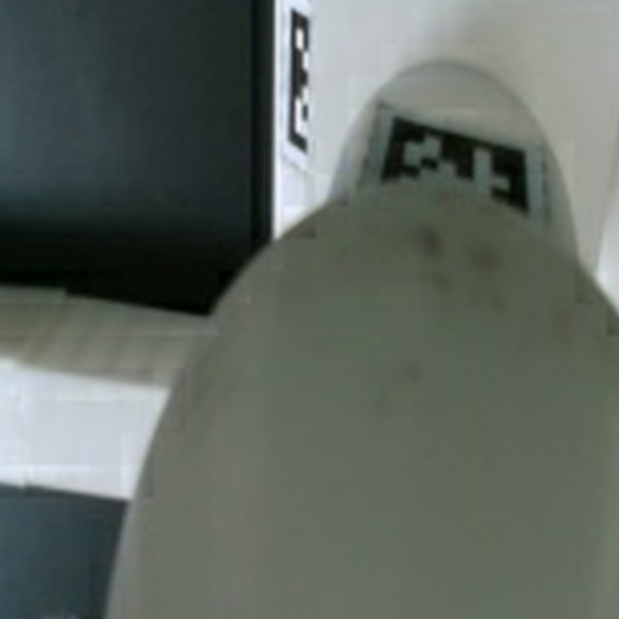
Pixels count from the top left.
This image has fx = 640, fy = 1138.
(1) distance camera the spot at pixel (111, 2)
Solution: 7.3 inches
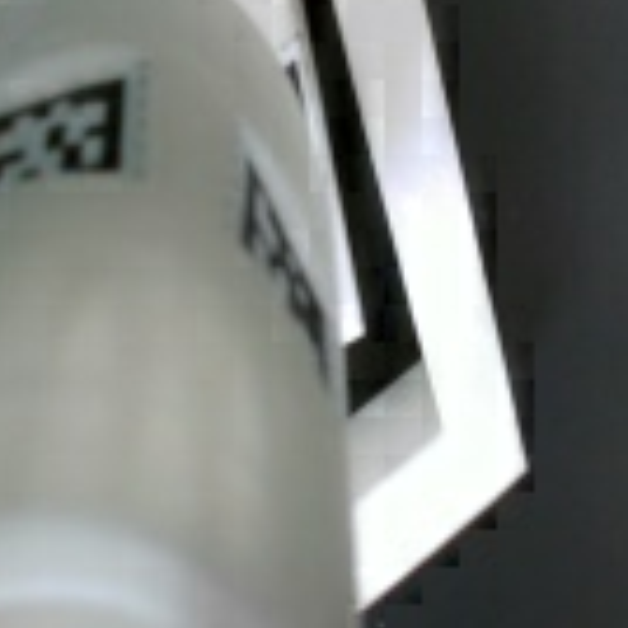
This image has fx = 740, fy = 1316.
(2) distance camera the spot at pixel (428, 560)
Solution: 10.1 inches
